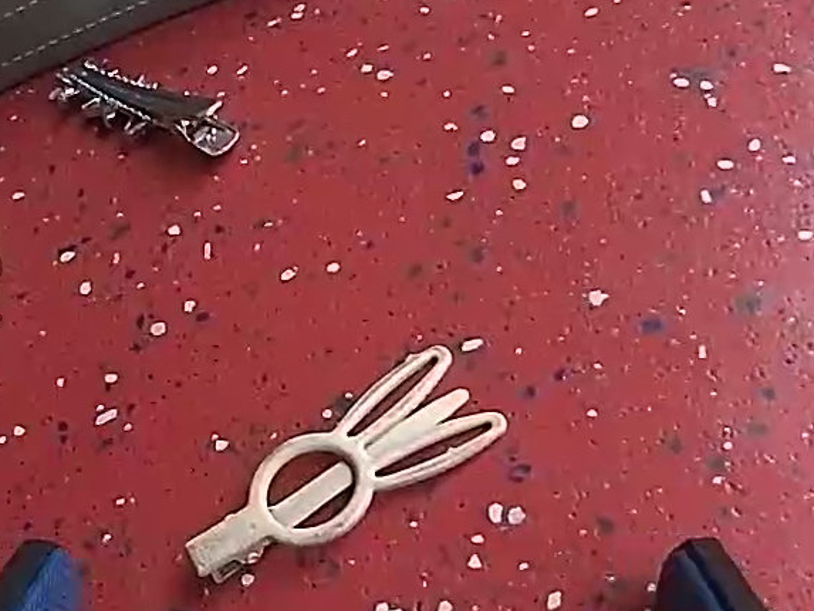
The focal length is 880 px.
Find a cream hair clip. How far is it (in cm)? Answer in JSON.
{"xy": [348, 471], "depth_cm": 14.4}
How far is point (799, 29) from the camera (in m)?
0.160
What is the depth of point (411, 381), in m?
0.151
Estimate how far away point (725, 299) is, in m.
0.140
